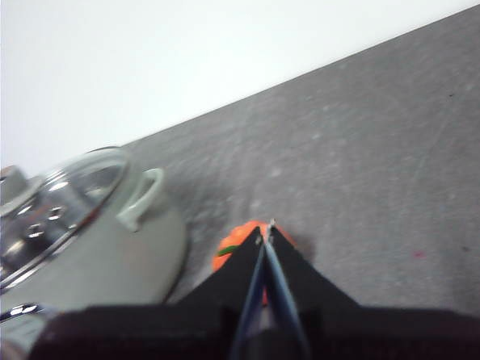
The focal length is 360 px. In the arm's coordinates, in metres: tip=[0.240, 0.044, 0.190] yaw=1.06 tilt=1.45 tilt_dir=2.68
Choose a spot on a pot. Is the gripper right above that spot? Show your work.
Pot: pixel (104, 255)
Where the gripper would land: below the image
Offset right in the image ≈ -0.192 m
Offset up in the image ≈ 0.149 m
Image right, in the arm's axes = (cos(yaw), sin(yaw)) = (cos(1.06), sin(1.06)) = (0.489, 0.872)
Image up, in the arm's axes = (-sin(yaw), cos(yaw)) = (-0.872, 0.489)
Move = offset right · image right + offset up · image up = -0.192 · (0.489, 0.872) + 0.149 · (-0.872, 0.489) = (-0.224, -0.095) m
Target = tip + move = (0.240, 0.044) + (-0.224, -0.095) = (0.016, -0.051) m
Length of the move = √((-0.224)² + (-0.095)²) = 0.243 m
Lined up (within 0.02 m)? 0.243 ≥ 0.02, so no
